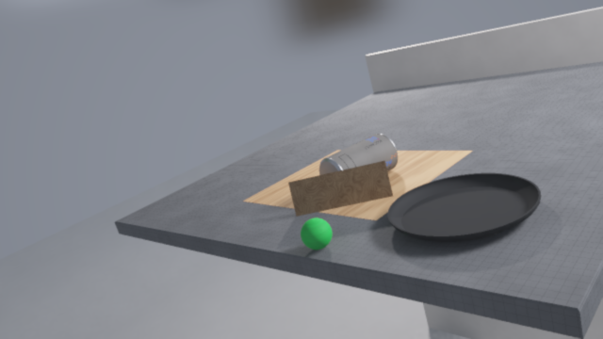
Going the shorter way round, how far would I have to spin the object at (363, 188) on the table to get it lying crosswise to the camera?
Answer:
7 deg
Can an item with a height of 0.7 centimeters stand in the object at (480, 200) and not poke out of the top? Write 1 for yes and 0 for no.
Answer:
1
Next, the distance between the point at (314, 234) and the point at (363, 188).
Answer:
15.7 centimeters
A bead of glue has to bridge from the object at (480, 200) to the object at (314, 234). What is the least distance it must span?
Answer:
7.2 centimeters
